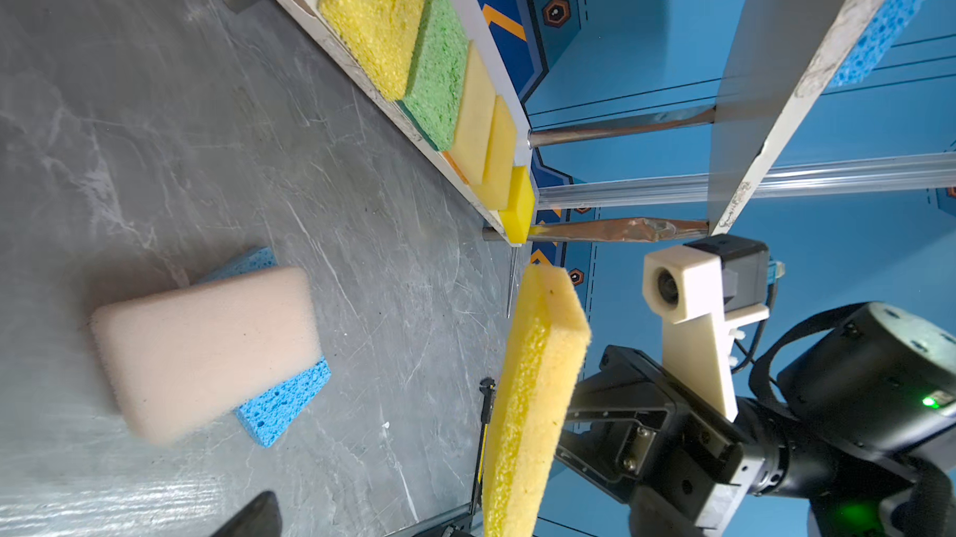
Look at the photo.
(1) Counting objects from the left edge of the photo, would the green sponge at (432, 87) be counted before the pale tan sponge at (201, 346)?
1: no 2: yes
Solution: 1: no
(2) When handing tools across in bottom-to-top image order, which of the blue sponge at (267, 414) or the green sponge at (432, 87) passes over last?
1: the blue sponge 2: the green sponge
Solution: 2: the green sponge
(3) If you reflected this image in a mirror held along its side edge, would the reflection show the pale tan sponge at (201, 346) to the right or left of the pale yellow sponge at (548, 337)?
1: right 2: left
Solution: 1: right
(4) Splitting the image with a vertical line between the blue sponge at (267, 414) and the pale yellow sponge at (548, 337), is the pale yellow sponge at (548, 337) in the right or left part?
1: left 2: right
Solution: 2: right
(5) Measuring sideways from the blue sponge at (267, 414), which edge of the frame, right or left, could a ruler reach only in the longest distance?
1: right 2: left
Solution: 1: right
(6) If you ran a tape measure from the lens to each object, which of the pale yellow sponge at (548, 337) or the pale tan sponge at (201, 346) would give the smaller reading?
1: the pale yellow sponge 2: the pale tan sponge
Solution: 1: the pale yellow sponge
